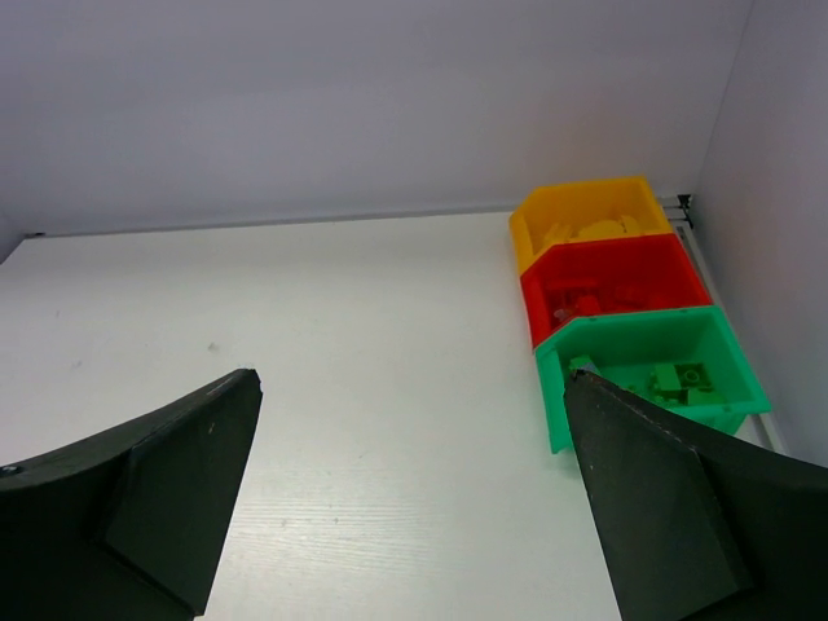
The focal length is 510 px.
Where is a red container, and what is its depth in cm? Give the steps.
Position in the image: (634, 274)
Edge pixels: (526, 301), (688, 261)
Size in pixels = √((688 - 526)² + (301 - 261)²) = 167 px
True size ≈ 17.9 cm
Depth = focal length × true size / size in pixels = 510 × 17.9 / 167 = 54.7 cm
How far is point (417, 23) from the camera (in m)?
0.626
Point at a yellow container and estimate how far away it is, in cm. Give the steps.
Position in the image: (608, 207)
Edge pixels: (512, 235), (654, 196)
Size in pixels = √((654 - 512)² + (235 - 196)²) = 147 px
True size ≈ 18.0 cm
Depth = focal length × true size / size in pixels = 510 × 18.0 / 147 = 62.4 cm
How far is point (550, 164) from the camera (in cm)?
74.9
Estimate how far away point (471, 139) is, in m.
0.731
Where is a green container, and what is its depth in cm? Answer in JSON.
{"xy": [679, 359], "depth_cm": 53.4}
